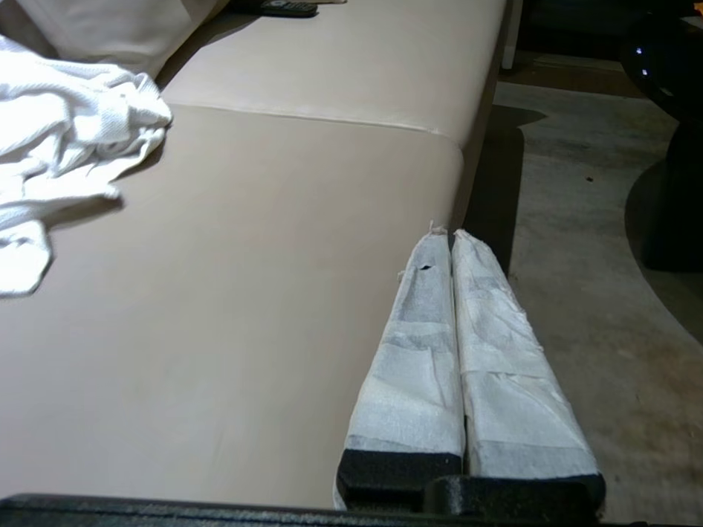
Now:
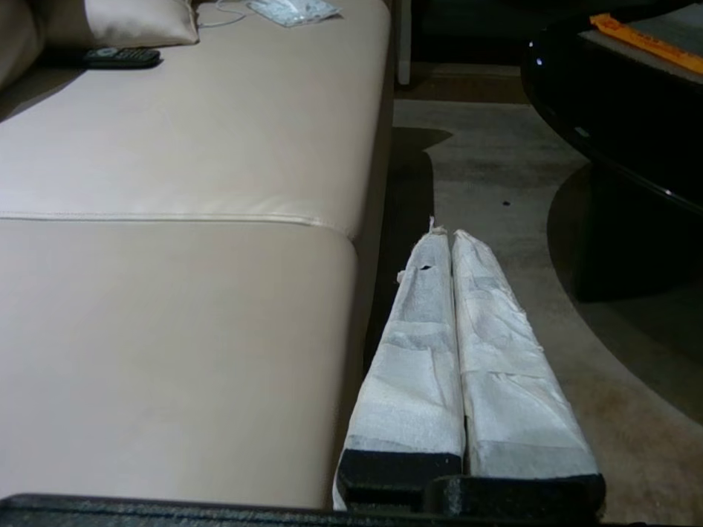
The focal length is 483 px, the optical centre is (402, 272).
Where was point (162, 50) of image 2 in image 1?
[319, 5]
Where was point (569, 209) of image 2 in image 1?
[651, 191]
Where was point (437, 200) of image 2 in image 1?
[525, 169]
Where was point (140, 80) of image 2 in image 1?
[301, 26]
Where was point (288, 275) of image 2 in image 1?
[413, 159]
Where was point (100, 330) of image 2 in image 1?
[284, 171]
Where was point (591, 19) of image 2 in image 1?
[695, 6]
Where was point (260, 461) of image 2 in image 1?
[393, 250]
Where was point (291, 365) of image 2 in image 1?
[414, 207]
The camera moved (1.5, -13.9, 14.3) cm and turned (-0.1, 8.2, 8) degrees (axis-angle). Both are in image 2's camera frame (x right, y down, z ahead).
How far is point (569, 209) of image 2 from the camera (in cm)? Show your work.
Match in image 1: (651, 191)
Lens distortion: small
Corrected for the turn = (651, 191) rotated by (0.1, -8.2, -8) degrees = (557, 168)
Shift in y = 168 - 209 = -41 px
Pixels from centre = 168 - 272 = -104 px
Depth = (focal length * move down - pixels from centre * move ahead) / shift = (483 * (-13.9) - (-104) * 14.3) / (-41) = (-6713.7 - (-1487.2)) / (-41) = -5226.5 / (-41) = 127.5 cm
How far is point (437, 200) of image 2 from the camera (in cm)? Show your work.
Match in image 1: (525, 169)
Lens distortion: small
Corrected for the turn = (525, 169) rotated by (0.1, -8.2, -8) degrees = (439, 160)
Shift in y = 160 - 200 = -40 px
Pixels from centre = 160 - 272 = -112 px
Depth = (focal length * move down - pixels from centre * move ahead) / shift = (483 * (-13.9) - (-112) * 14.3) / (-40) = (-6713.7 - (-1601.6)) / (-40) = -5112.1 / (-40) = 127.8 cm
